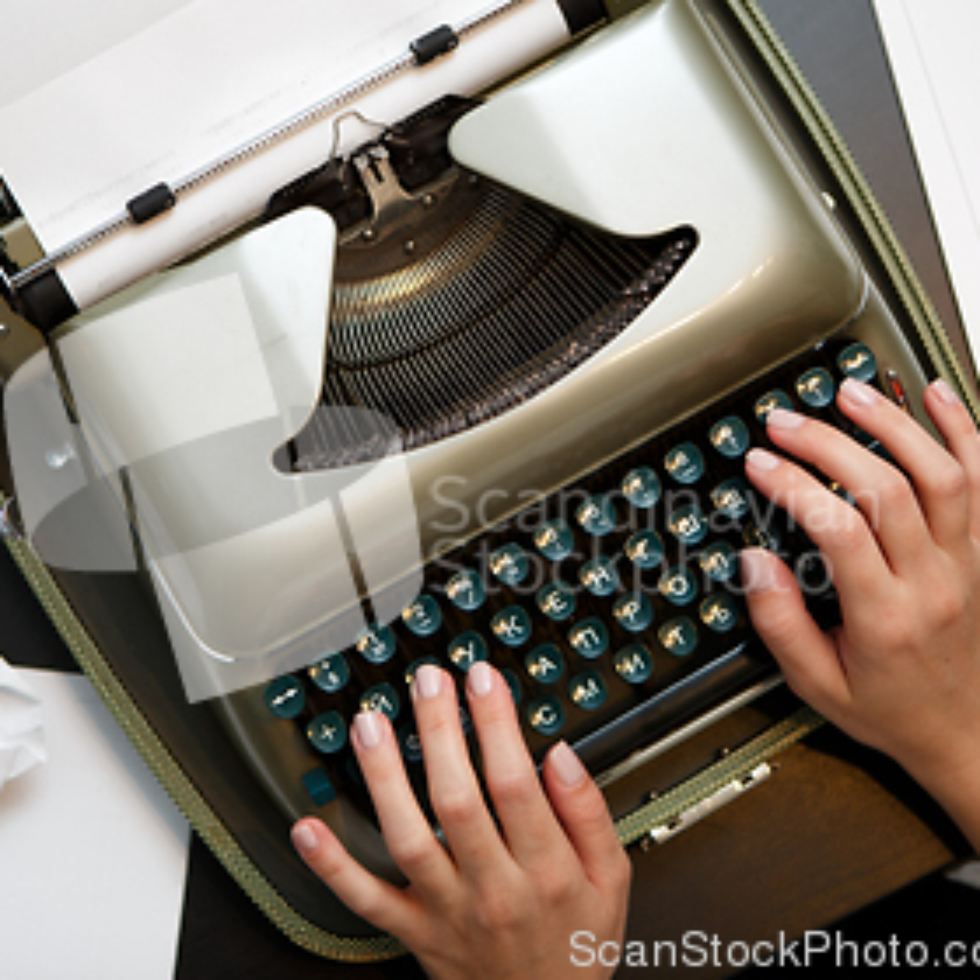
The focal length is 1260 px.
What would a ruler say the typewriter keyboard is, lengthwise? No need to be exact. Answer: 25 cm
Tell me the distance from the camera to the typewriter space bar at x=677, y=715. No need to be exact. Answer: 46 cm
